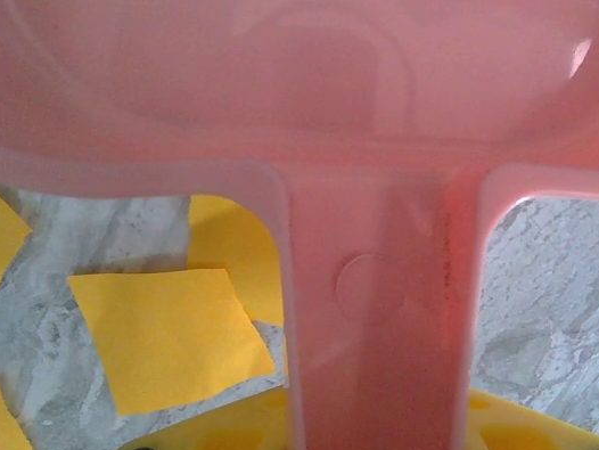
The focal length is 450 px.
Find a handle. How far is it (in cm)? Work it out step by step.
Location: (382, 260)
Edges: (287, 338), (472, 338)
Apparent span = 472 - 287 = 185 px
Actual span ≈ 2.4 cm
Depth = focal length * actual span / apparent span = 450 * 2.4 / 185 = 5.8 cm
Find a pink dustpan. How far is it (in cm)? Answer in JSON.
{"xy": [377, 106], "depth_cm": 9.5}
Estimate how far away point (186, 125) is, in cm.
9.0
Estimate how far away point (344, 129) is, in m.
0.095
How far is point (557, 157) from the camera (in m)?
0.087
